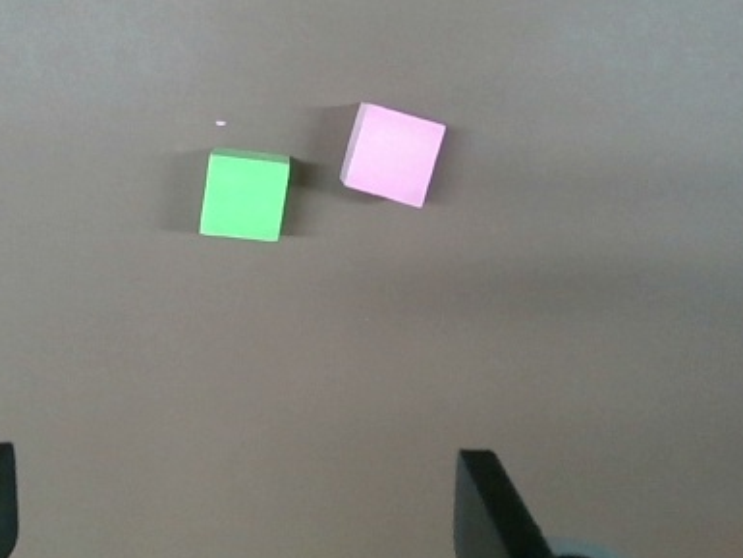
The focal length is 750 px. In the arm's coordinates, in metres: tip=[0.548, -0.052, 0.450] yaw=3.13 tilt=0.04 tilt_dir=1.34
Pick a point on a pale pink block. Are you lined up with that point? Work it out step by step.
Pale pink block: pixel (390, 149)
Going straight down, the gripper lands at: (275, 223)
Error right in the image: about 0.085 m
Error up in the image: about 0.053 m
Image right, in the arm's axes = (cos(yaw), sin(yaw)) = (cos(3.13), sin(3.13)) = (-1.000, 0.012)
Image up, in the arm's axes = (-sin(yaw), cos(yaw)) = (-0.012, -1.000)
Move = error right * image right + error up * image up = 0.085 * (-1.000, 0.012) + 0.053 * (-0.012, -1.000) = (-0.086, -0.052) m
New position = tip + move = (0.548, -0.052) + (-0.086, -0.052) = (0.462, -0.104) m
Distance to move = sqrt((-0.086)^2 + (-0.052)^2) = 0.100 m
Lined up (within 0.02 m)? 0.100 >= 0.02, so no
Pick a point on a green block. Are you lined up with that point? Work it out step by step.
Green block: pixel (246, 182)
Going straight down, the gripper lands at: (275, 223)
Error right in the image: about -0.020 m
Error up in the image: about 0.031 m
Image right, in the arm's axes = (cos(yaw), sin(yaw)) = (cos(3.13), sin(3.13)) = (-1.000, 0.012)
Image up, in the arm's axes = (-sin(yaw), cos(yaw)) = (-0.012, -1.000)
Move = error right * image right + error up * image up = -0.020 * (-1.000, 0.012) + 0.031 * (-0.012, -1.000) = (0.020, -0.031) m
New position = tip + move = (0.548, -0.052) + (0.020, -0.031) = (0.568, -0.083) m
Distance to move = sqrt(0.020^2 + (-0.031)^2) = 0.037 m
Lined up (within 0.02 m)? 0.037 >= 0.02, so no
